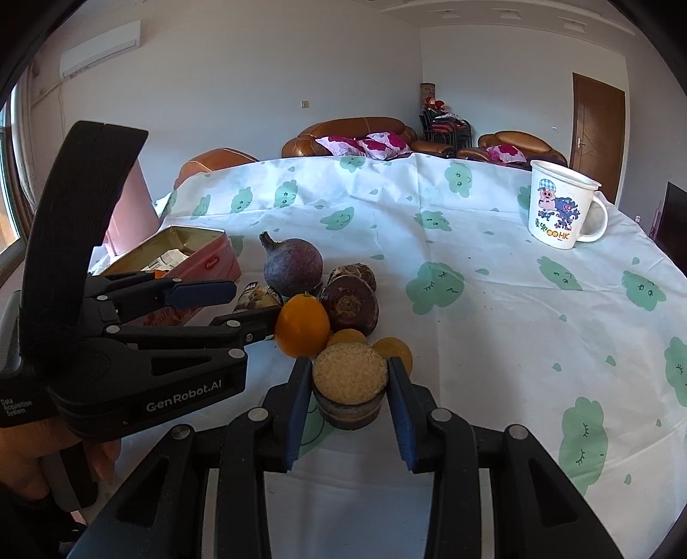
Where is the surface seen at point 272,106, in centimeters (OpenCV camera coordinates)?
(-77.8, -197.3, 215.3)

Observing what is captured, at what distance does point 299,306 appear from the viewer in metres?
0.150

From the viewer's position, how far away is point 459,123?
313.5cm

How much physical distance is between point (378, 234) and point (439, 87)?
4.786m

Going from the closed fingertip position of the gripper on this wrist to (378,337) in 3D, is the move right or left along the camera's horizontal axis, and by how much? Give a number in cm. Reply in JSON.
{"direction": "right", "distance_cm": 2.0}

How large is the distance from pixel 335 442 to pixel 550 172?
339mm

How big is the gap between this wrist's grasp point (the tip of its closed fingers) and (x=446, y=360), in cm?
6.4

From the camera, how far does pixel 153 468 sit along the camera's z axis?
4.5 cm

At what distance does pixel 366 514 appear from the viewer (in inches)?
3.48

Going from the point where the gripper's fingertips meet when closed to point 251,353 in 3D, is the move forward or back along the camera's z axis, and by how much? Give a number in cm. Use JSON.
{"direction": "forward", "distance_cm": 4.5}

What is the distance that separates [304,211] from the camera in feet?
1.235

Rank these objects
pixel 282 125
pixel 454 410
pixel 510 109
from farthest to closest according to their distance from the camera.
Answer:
pixel 510 109, pixel 282 125, pixel 454 410

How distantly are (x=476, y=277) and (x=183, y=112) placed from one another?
8.727ft

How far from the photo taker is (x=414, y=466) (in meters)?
0.063

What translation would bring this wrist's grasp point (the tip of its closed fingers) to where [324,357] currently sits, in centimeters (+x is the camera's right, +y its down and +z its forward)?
(-1.1, -0.9, -1.2)

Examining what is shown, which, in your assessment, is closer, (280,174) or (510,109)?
(280,174)

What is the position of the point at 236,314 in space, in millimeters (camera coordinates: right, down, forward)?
(-60, 10, 134)

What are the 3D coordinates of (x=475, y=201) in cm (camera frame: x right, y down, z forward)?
(19.2, -14.1, 34.5)

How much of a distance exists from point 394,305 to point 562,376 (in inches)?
5.41

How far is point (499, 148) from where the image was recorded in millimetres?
2601

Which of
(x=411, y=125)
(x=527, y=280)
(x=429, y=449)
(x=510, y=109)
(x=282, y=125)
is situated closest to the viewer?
(x=429, y=449)

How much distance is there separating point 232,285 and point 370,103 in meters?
3.820

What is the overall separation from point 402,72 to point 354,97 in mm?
1242

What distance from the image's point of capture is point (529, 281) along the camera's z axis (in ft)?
0.675

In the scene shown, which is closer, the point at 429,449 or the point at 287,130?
the point at 429,449

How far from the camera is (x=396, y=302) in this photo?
198 mm

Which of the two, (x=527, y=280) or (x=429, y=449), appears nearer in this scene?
(x=429, y=449)
